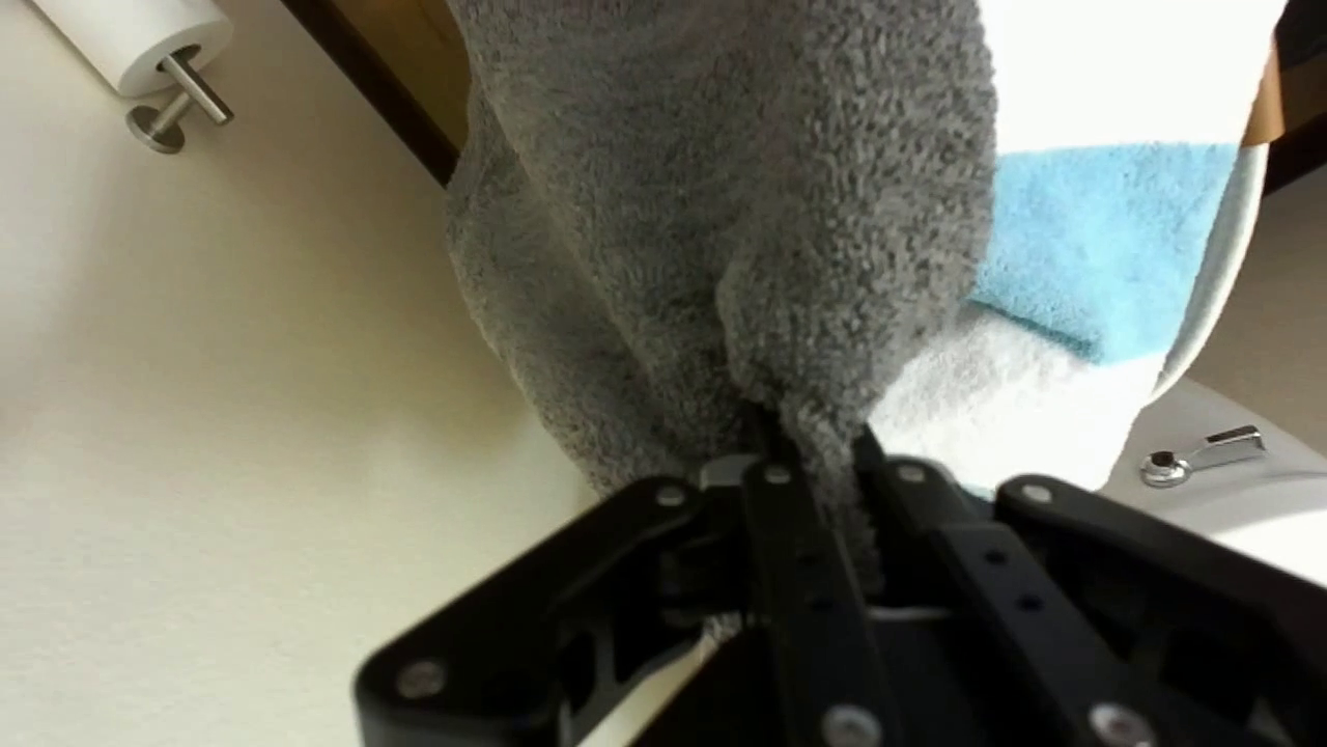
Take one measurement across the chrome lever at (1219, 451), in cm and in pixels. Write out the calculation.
Physical span ≈ 8.5 cm
Edge pixels: (1142, 475), (1263, 439)
Apparent span = √((1263 - 1142)² + (475 - 439)²) = 126 px
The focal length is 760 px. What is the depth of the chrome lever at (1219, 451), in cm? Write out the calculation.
Depth = focal length · physical span / apparent span = 760 · 8.5 / 126 = 51.3 cm
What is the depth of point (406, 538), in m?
0.744
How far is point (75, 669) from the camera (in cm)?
49.4
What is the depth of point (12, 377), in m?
0.531
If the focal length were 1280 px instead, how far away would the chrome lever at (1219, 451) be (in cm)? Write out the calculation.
Depth = focal length · physical span / apparent span = 1280 · 8.5 / 126 = 86.3 cm
